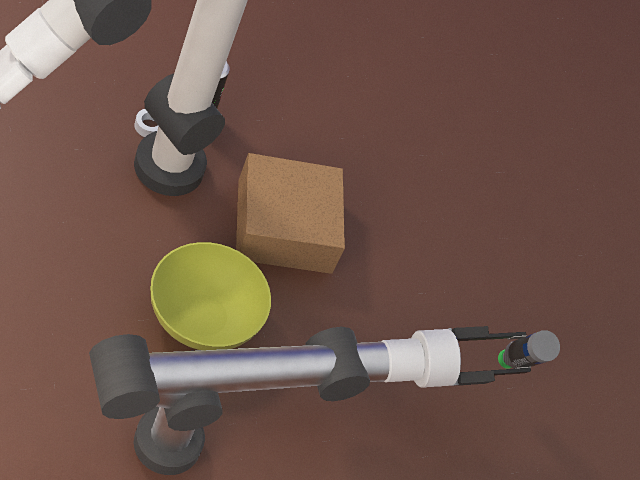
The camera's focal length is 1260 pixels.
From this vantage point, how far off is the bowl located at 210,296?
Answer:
1.97 m
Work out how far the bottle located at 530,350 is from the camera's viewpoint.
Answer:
1.84 m
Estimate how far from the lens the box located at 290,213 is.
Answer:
2.02 m
